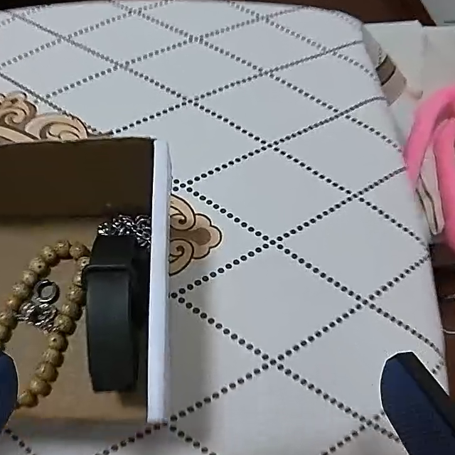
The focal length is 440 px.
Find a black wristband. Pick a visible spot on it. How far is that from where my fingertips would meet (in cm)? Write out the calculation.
Where the fingertips would meet: at (201, 350), depth ~ 12.9 cm
Black wristband: at (116, 278), depth ~ 17.8 cm
Forward = object depth - fingertip depth = 17.8 - 12.9 = 4.9 cm
Right of the fingertips ~ -3.5 cm
Down from the fingertips ~ -1.6 cm
Distance = sqrt(forward**2 + right**2 + down**2) = sqrt(4.9**2 + (-3.5)**2 + (-1.6)**2) = 6.2 cm
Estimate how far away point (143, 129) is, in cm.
27.7
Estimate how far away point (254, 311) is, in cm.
22.7
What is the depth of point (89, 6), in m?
0.336
